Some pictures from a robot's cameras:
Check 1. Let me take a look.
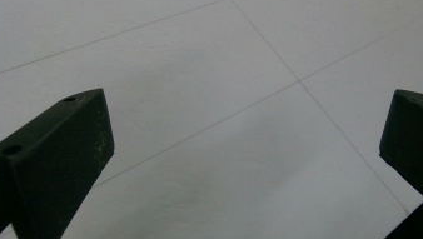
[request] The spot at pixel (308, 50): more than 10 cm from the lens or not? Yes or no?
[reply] yes
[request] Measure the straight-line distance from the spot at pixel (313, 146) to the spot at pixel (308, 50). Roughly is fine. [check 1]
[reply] Roughly 8 cm in a straight line.
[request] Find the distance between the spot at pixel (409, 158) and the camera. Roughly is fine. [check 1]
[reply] Somewhere near 7 cm.
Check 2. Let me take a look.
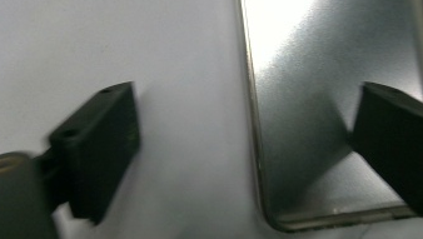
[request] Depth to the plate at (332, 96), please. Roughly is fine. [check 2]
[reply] Looks like 10 cm.
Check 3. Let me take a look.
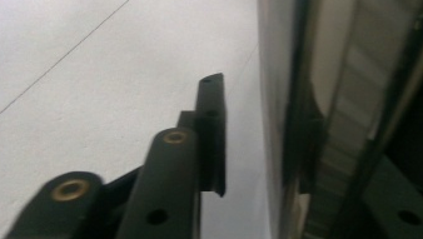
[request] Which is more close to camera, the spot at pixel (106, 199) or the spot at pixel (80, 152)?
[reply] I'd say the spot at pixel (106, 199).
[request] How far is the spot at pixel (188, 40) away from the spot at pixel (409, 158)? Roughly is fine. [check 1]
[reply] It's about 16 cm.
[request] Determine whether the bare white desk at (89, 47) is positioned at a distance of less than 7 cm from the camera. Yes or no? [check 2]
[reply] no
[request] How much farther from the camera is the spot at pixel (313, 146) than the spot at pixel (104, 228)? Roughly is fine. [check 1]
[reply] Around 3 cm deeper.
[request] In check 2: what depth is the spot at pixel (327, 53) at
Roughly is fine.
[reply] The spot at pixel (327, 53) sits about 10 cm away.
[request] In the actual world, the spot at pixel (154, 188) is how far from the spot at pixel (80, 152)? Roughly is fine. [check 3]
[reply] Looks like 9 cm.
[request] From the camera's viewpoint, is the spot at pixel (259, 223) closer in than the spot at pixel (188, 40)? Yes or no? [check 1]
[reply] yes
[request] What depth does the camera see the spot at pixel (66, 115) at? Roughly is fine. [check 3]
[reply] Maybe 14 cm.
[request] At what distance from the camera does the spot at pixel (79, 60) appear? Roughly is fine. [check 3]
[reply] Around 16 cm.
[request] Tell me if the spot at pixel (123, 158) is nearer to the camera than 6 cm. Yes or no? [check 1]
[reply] no
